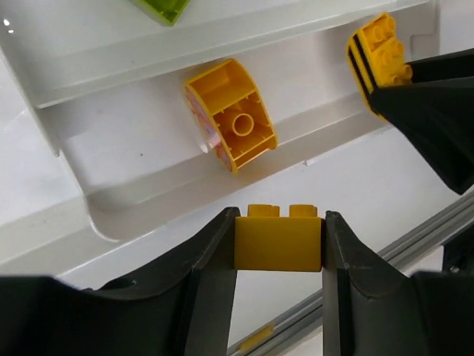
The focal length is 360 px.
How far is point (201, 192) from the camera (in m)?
0.24
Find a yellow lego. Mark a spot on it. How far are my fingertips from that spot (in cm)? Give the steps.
Where the fingertips would meet: pixel (274, 218), depth ≈ 14.9 cm
Yellow lego: pixel (272, 243), depth ≈ 12.9 cm
Forward = object depth - fingertip depth = 12.9 - 14.9 = -2.0 cm
Right of the fingertips ≈ 0.0 cm
Down from the fingertips ≈ 0.7 cm
Distance = √(forward² + right² + down²) = √((-2.0)² + 0.0² + 0.7²) = 2.1 cm
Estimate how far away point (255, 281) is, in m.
0.31
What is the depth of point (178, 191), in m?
0.24
